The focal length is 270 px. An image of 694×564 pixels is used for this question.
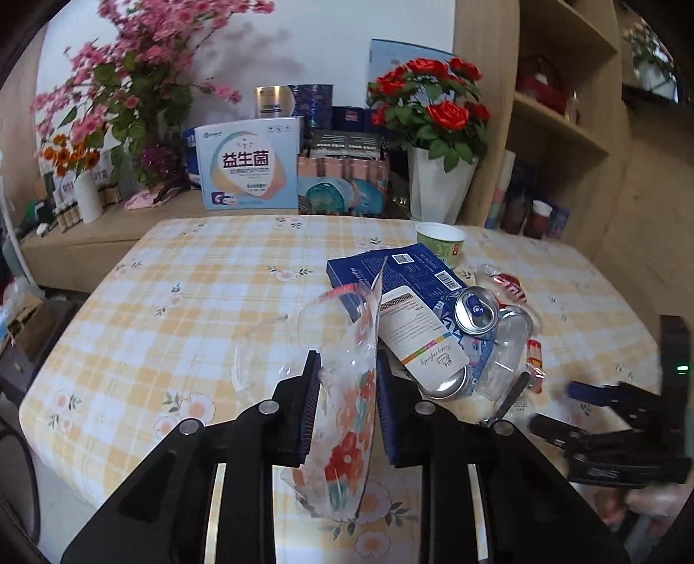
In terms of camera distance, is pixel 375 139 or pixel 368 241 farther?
pixel 375 139

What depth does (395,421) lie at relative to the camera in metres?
0.073

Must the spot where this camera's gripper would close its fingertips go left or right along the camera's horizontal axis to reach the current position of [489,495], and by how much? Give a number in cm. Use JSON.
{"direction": "right", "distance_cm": 3.9}

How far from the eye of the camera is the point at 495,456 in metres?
0.055

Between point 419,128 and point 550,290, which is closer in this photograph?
point 550,290

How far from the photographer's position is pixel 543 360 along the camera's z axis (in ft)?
0.903

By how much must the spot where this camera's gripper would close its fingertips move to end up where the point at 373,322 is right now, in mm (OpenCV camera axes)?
(15, -16, 11)

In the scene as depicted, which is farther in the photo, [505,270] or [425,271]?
[505,270]

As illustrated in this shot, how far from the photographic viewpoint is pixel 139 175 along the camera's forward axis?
0.655 m

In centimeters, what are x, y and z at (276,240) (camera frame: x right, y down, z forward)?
(-12.3, -8.6, 46.1)

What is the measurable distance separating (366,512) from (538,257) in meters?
0.622

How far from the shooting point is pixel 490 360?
0.237 metres

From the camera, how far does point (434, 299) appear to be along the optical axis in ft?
0.979

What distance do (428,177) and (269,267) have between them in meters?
0.403

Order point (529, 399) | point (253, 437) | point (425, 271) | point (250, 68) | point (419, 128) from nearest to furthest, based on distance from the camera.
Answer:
point (253, 437) < point (529, 399) < point (425, 271) < point (419, 128) < point (250, 68)

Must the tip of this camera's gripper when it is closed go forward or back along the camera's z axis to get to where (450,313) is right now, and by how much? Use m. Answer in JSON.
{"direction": "forward", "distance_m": 0.146}

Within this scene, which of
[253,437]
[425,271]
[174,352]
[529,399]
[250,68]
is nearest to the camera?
[253,437]

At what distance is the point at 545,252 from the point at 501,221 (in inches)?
7.01

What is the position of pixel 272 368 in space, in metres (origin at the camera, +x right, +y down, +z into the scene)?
(-0.073, 0.079, 0.250)

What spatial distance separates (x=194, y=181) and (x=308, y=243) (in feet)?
2.038

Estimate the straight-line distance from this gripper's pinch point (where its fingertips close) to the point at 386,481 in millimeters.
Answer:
134

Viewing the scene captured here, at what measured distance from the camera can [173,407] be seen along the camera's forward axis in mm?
203

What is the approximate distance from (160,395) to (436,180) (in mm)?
623

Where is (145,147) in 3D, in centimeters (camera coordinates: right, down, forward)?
(-67.3, -47.4, 61.6)

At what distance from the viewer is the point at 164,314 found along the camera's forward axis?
0.298 metres

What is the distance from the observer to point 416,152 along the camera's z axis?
527 mm

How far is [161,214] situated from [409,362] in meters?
0.787
